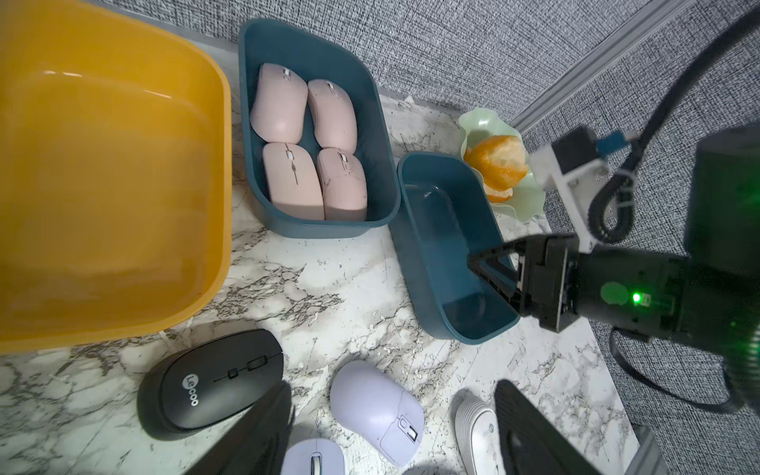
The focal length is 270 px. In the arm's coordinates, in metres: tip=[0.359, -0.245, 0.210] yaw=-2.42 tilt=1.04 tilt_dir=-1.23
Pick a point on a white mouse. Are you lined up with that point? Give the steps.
White mouse: pixel (373, 408)
Spot straight below the gripper: (278, 386)
Gap right in the picture ≈ 0.080 m
Gap up in the picture ≈ -0.018 m
Picture right, in the arm's axes = (cos(yaw), sin(yaw)) = (cos(-2.42), sin(-2.42)) = (-0.751, -0.661)
Picture up, in the arm's axes = (-sin(yaw), cos(yaw)) = (0.661, -0.751)
Move = gap right × picture right + gap up × picture up = 0.080 × (-0.751, -0.661) + (-0.018) × (0.661, -0.751) = (-0.072, -0.039) m
New position = tip + move = (0.359, -0.245) + (-0.072, -0.039) = (0.287, -0.284) m
Length of the move = √((-0.072)² + (-0.039)²) = 0.082 m
Lined up (within 0.02 m)? 0.082 ≥ 0.02, so no
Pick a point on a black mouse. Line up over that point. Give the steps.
Black mouse: pixel (204, 383)
Spot straight below the gripper: (278, 386)
Gap right in the picture ≈ -0.058 m
Gap up in the picture ≈ 0.003 m
Picture right, in the arm's axes = (cos(yaw), sin(yaw)) = (cos(-2.42), sin(-2.42)) = (-0.751, -0.661)
Picture up, in the arm's axes = (-sin(yaw), cos(yaw)) = (0.661, -0.751)
Move = gap right × picture right + gap up × picture up = -0.058 × (-0.751, -0.661) + 0.003 × (0.661, -0.751) = (0.046, 0.036) m
New position = tip + move = (0.359, -0.245) + (0.046, 0.036) = (0.405, -0.209) m
Length of the move = √(0.046² + 0.036²) = 0.058 m
Lined up before the move (within 0.02 m)? 0.058 ≥ 0.02, so no
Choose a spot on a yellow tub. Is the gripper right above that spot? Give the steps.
Yellow tub: pixel (117, 147)
Spot straight below the gripper: (278, 386)
Gap right in the picture ≈ -0.167 m
Gap up in the picture ≈ 0.176 m
Picture right, in the arm's axes = (cos(yaw), sin(yaw)) = (cos(-2.42), sin(-2.42)) = (-0.751, -0.661)
Picture up, in the arm's axes = (-sin(yaw), cos(yaw)) = (0.661, -0.751)
Move = gap right × picture right + gap up × picture up = -0.167 × (-0.751, -0.661) + 0.176 × (0.661, -0.751) = (0.242, -0.022) m
New position = tip + move = (0.359, -0.245) + (0.242, -0.022) = (0.601, -0.267) m
Length of the move = √(0.242² + (-0.022)²) = 0.243 m
Lined up (within 0.02 m)? 0.243 ≥ 0.02, so no
